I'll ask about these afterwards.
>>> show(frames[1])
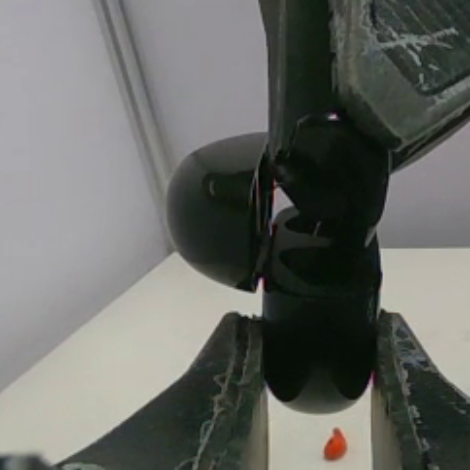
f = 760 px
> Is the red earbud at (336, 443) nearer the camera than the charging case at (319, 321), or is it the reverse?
The charging case
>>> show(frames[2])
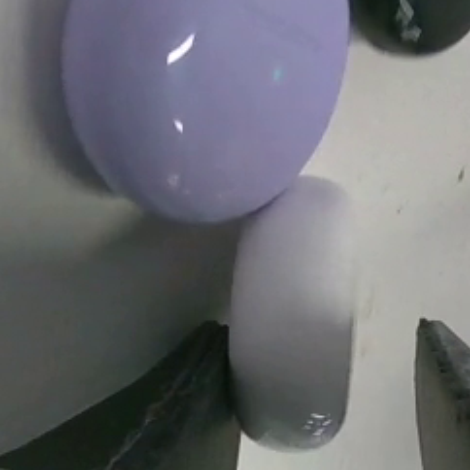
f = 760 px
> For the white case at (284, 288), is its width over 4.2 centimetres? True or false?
False
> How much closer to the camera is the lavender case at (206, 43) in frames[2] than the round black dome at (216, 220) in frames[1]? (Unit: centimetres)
2.6 centimetres
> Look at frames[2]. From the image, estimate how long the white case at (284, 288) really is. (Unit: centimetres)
4.2 centimetres
